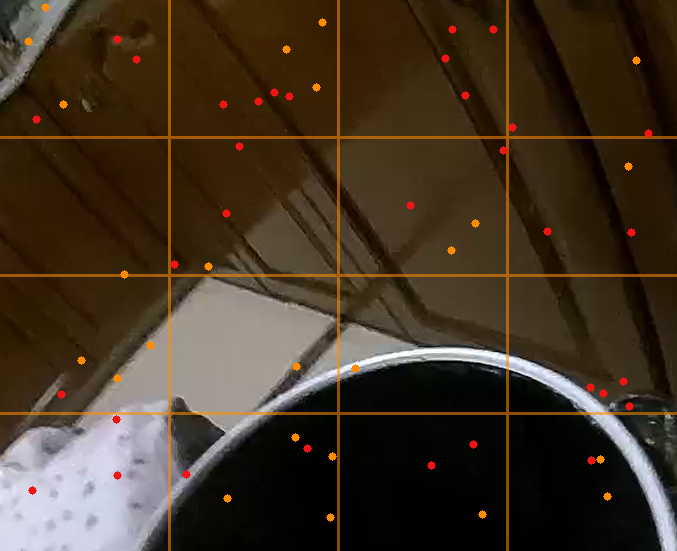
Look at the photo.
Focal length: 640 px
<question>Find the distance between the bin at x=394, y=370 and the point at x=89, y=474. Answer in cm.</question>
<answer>22.3</answer>
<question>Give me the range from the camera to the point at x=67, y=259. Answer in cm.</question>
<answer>152.3</answer>
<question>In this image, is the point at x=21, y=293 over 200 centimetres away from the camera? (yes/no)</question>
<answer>No</answer>
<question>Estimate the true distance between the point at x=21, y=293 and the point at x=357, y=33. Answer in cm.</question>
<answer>126.2</answer>
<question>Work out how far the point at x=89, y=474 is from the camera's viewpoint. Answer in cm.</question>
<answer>35.0</answer>
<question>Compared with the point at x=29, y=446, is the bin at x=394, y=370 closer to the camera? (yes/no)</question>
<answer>Yes</answer>
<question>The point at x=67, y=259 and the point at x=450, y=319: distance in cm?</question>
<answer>108.2</answer>
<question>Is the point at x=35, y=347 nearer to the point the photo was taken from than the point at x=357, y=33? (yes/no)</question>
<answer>No</answer>
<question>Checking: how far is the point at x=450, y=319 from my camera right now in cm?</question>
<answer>83.7</answer>
